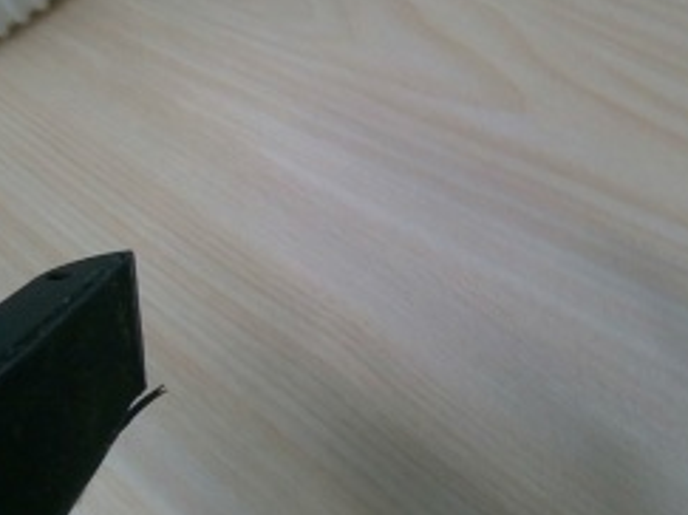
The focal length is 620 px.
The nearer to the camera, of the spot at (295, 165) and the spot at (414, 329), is the spot at (414, 329).
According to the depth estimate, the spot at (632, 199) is 5.7 inches from the camera.
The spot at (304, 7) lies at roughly 7.5 inches from the camera.
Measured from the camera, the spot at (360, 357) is 5.4 inches away.
